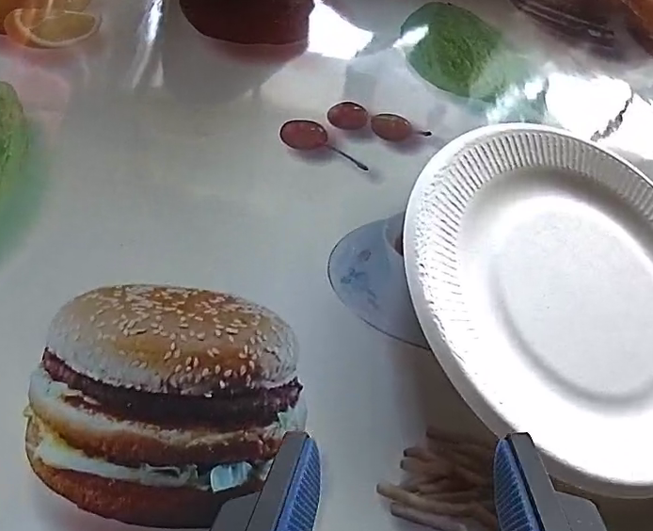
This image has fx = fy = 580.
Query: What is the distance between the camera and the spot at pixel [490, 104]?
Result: Around 11.4 inches.
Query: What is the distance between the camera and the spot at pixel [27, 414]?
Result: Around 6.7 inches.
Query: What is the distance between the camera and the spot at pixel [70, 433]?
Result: Around 6.7 inches.
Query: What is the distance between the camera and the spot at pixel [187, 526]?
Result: Around 6.4 inches.
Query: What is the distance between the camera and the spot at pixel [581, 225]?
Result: Around 9.8 inches.
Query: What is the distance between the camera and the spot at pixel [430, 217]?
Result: Around 8.5 inches.
